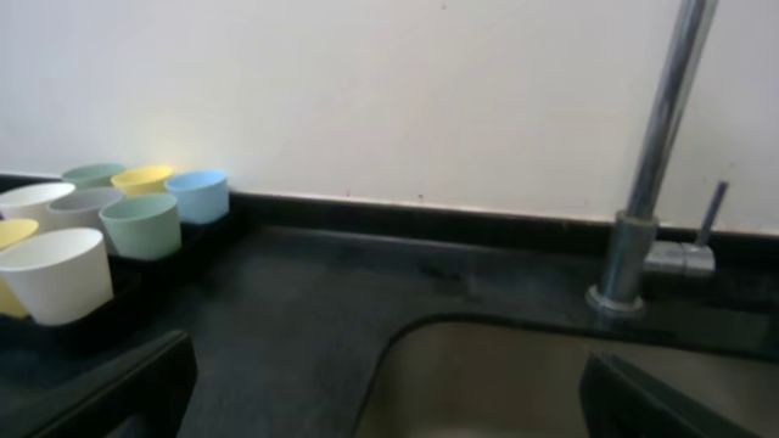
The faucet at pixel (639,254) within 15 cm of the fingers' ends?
no

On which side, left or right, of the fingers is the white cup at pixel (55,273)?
left

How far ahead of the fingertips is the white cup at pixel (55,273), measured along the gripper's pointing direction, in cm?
19.3 cm

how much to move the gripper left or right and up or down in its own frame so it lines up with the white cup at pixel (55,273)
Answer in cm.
left: 28.2 cm and down: 12.0 cm

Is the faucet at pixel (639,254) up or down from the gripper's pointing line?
down

